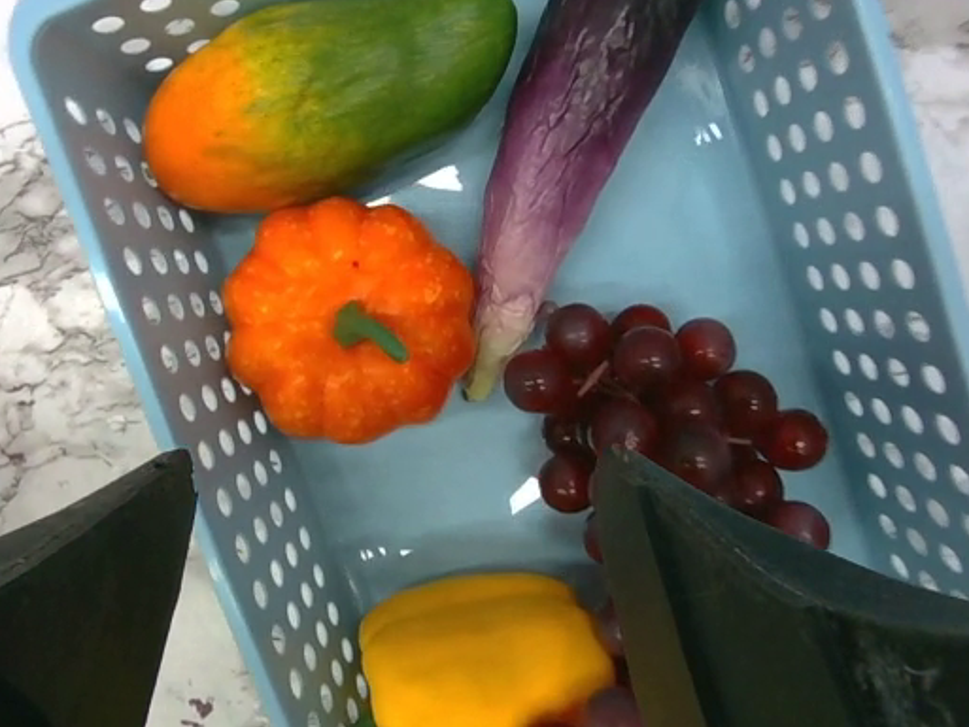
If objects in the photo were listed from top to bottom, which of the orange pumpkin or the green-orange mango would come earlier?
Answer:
The green-orange mango
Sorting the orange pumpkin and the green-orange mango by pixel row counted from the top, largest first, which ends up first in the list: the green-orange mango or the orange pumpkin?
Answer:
The orange pumpkin
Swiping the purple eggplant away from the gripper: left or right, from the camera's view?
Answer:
Right
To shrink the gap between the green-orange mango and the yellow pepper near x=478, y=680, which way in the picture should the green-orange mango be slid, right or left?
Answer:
Right
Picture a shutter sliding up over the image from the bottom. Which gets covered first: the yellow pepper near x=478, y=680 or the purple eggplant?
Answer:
The yellow pepper
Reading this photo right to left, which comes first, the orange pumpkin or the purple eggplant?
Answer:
The purple eggplant
